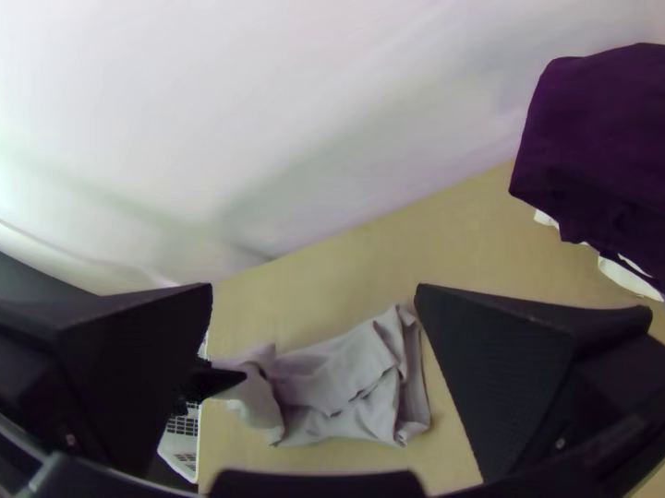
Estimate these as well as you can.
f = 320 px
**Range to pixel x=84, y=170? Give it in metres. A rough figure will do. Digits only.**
0.55

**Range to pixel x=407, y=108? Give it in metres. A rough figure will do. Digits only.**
0.45

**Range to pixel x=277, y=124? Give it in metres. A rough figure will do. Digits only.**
0.49

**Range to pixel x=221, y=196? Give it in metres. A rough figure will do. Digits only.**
0.68

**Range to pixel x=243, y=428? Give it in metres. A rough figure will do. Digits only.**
0.65

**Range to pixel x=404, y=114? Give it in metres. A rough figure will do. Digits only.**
0.47

